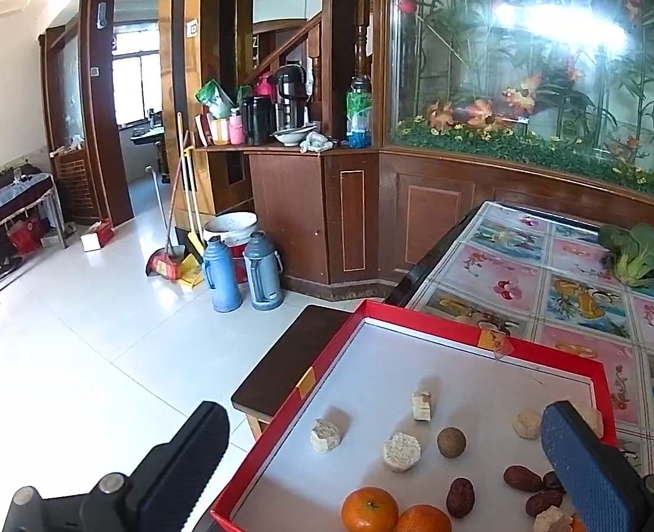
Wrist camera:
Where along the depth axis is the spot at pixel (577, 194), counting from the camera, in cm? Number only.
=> 112.3
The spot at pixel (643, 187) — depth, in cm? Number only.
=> 99.7
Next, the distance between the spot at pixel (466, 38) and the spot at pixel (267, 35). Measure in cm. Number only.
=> 469.3
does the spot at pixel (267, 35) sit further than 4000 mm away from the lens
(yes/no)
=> Yes.
